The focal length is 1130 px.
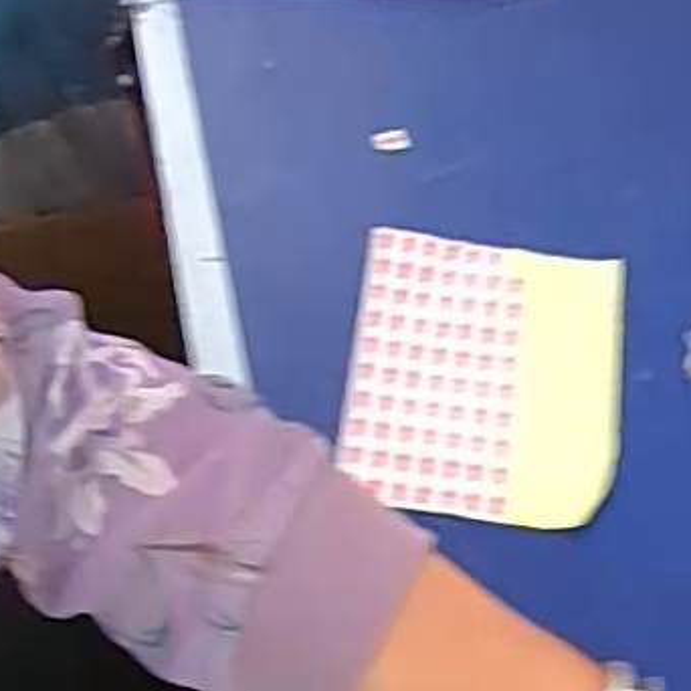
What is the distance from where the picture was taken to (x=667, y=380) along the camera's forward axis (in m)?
0.443

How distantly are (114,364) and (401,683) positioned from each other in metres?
0.137

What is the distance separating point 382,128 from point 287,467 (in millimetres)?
200

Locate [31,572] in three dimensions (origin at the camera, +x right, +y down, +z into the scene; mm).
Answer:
(-104, 76, 368)

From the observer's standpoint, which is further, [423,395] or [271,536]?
[423,395]

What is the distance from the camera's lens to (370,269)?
0.462 m

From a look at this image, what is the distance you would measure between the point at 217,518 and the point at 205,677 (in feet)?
0.192

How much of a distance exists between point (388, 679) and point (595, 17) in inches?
13.26

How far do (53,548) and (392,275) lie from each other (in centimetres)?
17.8

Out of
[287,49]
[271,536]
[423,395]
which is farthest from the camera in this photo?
[287,49]

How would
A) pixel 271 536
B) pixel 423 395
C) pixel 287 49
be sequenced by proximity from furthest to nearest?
pixel 287 49 → pixel 423 395 → pixel 271 536

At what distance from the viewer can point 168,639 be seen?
1.153ft

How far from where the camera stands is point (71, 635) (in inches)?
19.95

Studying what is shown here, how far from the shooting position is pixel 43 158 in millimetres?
724

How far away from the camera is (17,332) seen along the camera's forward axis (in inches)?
13.74

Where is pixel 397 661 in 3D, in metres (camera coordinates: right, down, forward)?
(0.015, 0.094, 0.330)

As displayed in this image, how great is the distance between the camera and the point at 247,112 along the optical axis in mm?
504

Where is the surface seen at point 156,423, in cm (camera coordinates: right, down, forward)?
(-6.0, 2.5, 35.3)

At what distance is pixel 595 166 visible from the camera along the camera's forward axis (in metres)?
0.491

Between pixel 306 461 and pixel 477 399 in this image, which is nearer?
pixel 306 461

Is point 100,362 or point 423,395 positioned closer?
point 100,362

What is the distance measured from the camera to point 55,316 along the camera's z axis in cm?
35.8

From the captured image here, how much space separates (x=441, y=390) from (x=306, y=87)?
16.2cm
